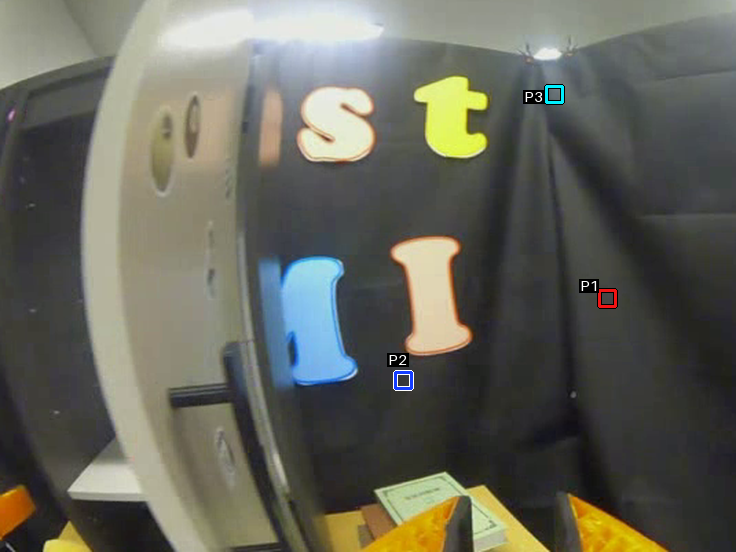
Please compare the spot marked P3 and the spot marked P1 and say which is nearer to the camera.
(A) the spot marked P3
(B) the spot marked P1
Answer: (B) the spot marked P1
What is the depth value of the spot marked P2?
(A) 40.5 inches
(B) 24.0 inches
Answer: (A) 40.5 inches
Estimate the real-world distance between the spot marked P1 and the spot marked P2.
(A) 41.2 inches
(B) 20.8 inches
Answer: (B) 20.8 inches
